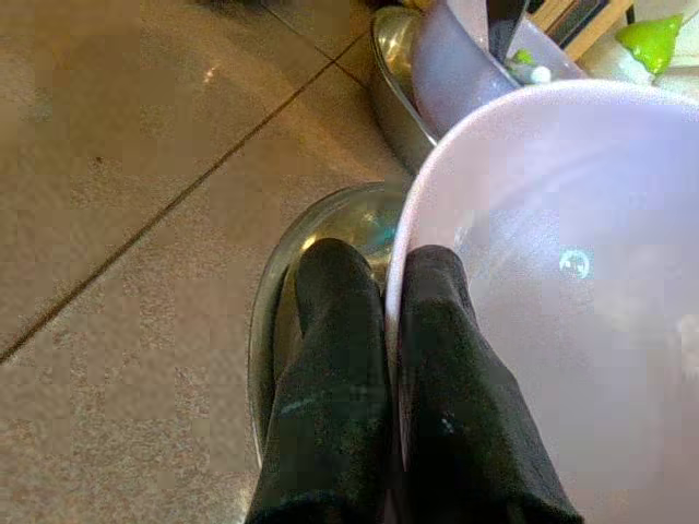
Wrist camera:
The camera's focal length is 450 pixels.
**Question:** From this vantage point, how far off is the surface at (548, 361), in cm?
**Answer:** 13.0

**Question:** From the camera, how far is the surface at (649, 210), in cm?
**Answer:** 13.1

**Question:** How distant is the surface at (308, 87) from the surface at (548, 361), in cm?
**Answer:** 17.7

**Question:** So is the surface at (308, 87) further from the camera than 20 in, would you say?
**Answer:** Nope

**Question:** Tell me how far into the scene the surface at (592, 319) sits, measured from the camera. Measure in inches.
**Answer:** 5.4

